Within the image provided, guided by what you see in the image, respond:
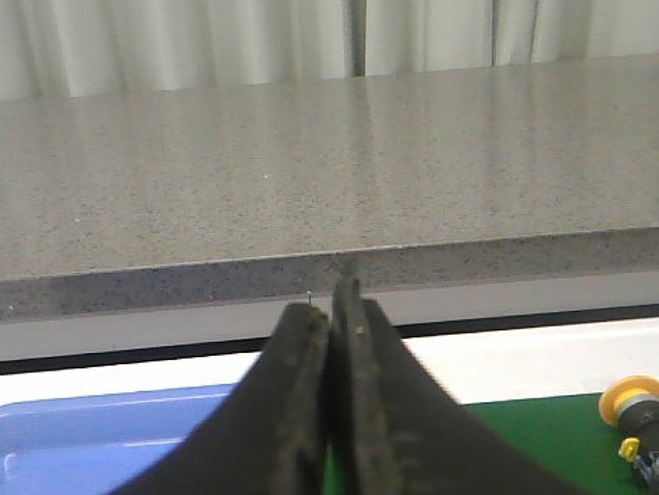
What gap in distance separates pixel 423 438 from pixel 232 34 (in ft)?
3.726

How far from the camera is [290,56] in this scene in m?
1.168

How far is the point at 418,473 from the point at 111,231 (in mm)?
634

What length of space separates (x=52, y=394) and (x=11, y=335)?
2.67 inches

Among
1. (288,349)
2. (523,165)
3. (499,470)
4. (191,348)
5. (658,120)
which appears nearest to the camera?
(499,470)

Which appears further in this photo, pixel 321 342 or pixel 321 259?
pixel 321 259

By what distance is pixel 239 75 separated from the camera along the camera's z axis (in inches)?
45.92

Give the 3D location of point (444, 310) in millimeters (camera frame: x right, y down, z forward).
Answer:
(105, 56, 633)

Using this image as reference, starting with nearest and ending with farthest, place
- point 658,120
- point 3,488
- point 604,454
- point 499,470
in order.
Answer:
point 499,470 < point 604,454 < point 3,488 < point 658,120

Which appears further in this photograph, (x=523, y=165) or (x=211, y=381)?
(x=523, y=165)

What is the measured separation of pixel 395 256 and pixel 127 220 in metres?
0.275

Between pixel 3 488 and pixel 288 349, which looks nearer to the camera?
pixel 288 349

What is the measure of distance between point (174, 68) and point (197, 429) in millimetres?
1127

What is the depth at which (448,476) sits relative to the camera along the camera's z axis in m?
0.070

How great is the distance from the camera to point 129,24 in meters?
1.114

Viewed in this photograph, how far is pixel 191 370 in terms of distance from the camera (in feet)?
2.030

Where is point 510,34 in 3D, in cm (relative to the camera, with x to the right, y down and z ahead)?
(30.7, -36.0, 114.2)

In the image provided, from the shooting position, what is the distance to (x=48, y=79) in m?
1.157

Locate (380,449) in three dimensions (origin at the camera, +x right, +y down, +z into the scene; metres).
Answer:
(0.005, 0.022, 0.077)

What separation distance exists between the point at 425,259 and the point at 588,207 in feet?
0.542

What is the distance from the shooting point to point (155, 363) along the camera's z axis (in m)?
0.630

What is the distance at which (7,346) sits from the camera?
62.6 cm

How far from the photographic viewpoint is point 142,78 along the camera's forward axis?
1.160 metres
